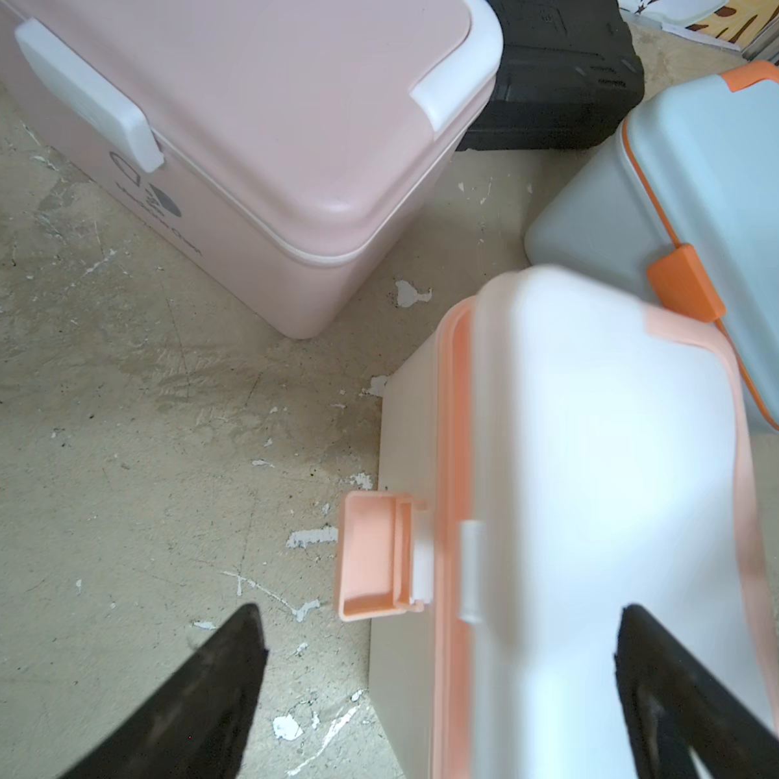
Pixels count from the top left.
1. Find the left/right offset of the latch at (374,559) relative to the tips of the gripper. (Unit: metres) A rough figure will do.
left: 0.03m
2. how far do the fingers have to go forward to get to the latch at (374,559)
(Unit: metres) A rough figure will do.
about 0.06m
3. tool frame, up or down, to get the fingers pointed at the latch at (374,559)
down
